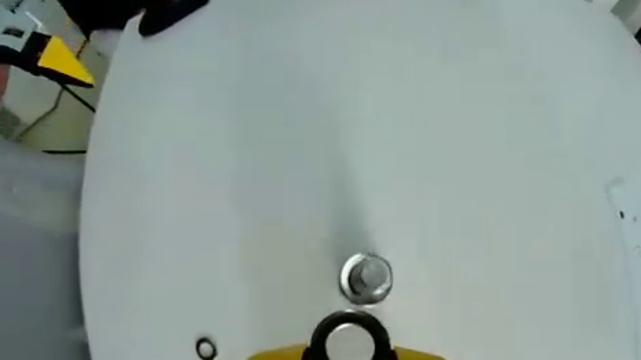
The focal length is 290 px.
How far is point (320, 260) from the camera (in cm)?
20.9
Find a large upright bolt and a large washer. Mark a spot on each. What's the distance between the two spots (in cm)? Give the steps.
Large upright bolt: at (364, 276), depth ≈ 19.2 cm
Large washer: at (350, 317), depth ≈ 12.5 cm
Gap in the image plane ≈ 1.4 cm
Depth gap = 19.2 − 12.5 = 6.7 cm
Total distance = √(gap in the image plane² + depth gap²) = √(1.4² + 6.7²) = 6.8 cm
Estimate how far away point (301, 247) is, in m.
0.211
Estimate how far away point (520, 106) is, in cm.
24.7
